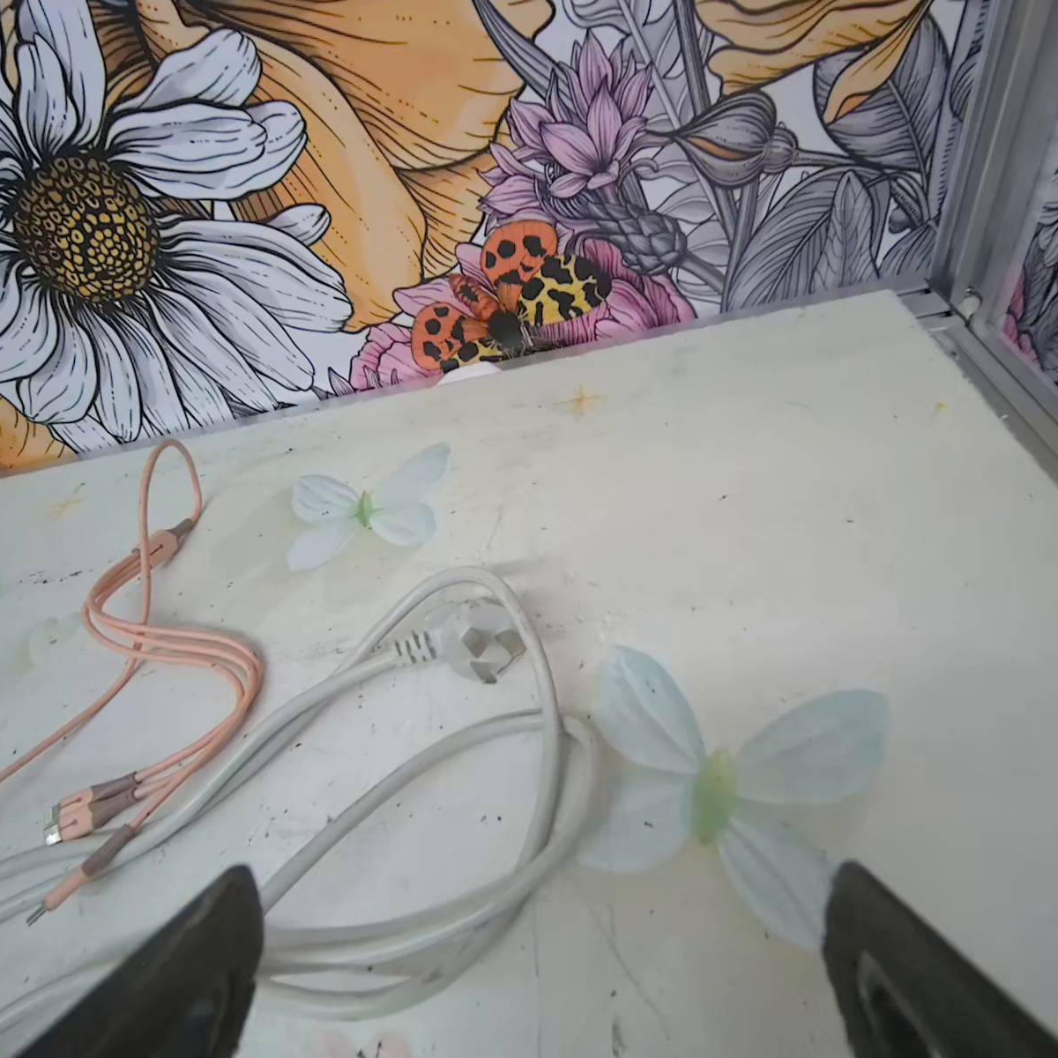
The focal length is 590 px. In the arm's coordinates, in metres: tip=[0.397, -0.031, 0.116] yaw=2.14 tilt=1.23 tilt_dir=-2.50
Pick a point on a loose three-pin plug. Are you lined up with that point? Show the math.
Loose three-pin plug: pixel (478, 646)
Spot straight below the gripper: (620, 1014)
Gap right in the image: about -0.046 m
Gap up in the image: about 0.117 m
Image right, in the arm's axes = (cos(yaw), sin(yaw)) = (cos(2.14), sin(2.14)) = (-0.539, 0.842)
Image up, in the arm's axes = (-sin(yaw), cos(yaw)) = (-0.842, -0.539)
Move = gap right * image right + gap up * image up = -0.046 * (-0.539, 0.842) + 0.117 * (-0.842, -0.539) = (-0.074, -0.102) m
Goal = tip + move = (0.397, -0.031) + (-0.074, -0.102) = (0.323, -0.133) m
Distance to move = sqrt((-0.074)^2 + (-0.102)^2) = 0.126 m
Lined up (within 0.02 m)? 0.126 >= 0.02, so no
